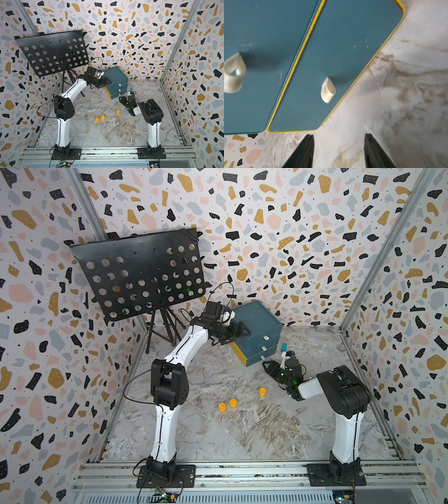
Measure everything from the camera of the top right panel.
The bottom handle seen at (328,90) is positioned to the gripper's left.
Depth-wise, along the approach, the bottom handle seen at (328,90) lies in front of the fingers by 28 millimeters.
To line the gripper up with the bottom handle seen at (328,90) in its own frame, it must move 27 millimeters up.
